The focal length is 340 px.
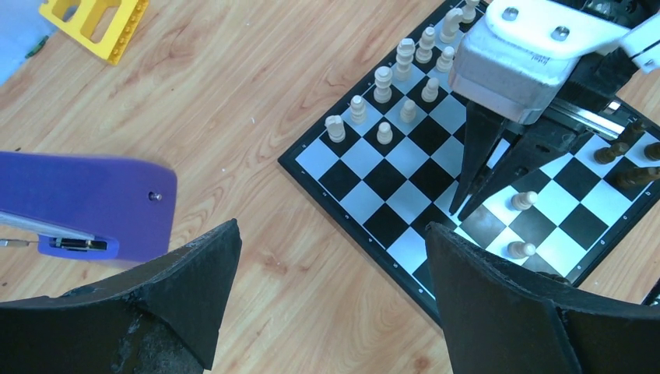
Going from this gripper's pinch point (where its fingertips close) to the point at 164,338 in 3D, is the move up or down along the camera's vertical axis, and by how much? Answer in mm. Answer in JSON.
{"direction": "down", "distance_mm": 20}

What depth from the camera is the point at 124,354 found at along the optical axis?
0.067m

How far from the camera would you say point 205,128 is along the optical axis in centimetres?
38.3

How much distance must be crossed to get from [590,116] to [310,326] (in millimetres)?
280

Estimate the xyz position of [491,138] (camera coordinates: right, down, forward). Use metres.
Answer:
(0.095, -0.032, 0.205)

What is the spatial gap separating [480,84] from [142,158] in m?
0.372

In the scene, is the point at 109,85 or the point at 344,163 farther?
the point at 109,85

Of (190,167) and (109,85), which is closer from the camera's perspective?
(190,167)

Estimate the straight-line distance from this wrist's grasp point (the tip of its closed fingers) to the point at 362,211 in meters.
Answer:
0.182

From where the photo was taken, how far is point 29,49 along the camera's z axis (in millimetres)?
430

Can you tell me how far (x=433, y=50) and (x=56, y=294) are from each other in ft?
1.579

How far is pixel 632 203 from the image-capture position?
30.5cm

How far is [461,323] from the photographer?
0.356 ft

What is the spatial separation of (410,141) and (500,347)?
27.1cm

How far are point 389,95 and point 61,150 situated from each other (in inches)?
15.29

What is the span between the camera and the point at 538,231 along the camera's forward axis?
308 mm

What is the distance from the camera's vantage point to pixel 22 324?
0.046 meters

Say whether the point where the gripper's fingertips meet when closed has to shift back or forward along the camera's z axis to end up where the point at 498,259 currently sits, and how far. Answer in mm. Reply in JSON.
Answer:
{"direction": "back", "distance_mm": 45}

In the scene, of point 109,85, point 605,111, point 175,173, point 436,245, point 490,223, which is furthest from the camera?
point 109,85

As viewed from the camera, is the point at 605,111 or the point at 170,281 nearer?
the point at 170,281

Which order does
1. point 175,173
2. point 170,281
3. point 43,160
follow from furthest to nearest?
point 175,173, point 43,160, point 170,281

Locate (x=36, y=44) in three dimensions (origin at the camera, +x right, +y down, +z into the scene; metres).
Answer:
(-0.386, -0.188, 0.431)

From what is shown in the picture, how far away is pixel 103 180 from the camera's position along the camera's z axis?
28.2 cm

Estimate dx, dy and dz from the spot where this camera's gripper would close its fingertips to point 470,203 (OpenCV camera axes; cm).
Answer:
(10.5, -0.7, 10.9)

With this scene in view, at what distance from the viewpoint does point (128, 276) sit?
0.087 metres

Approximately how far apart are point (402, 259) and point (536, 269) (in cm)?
12.0

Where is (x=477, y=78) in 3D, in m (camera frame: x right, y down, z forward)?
(0.059, -0.047, 0.141)
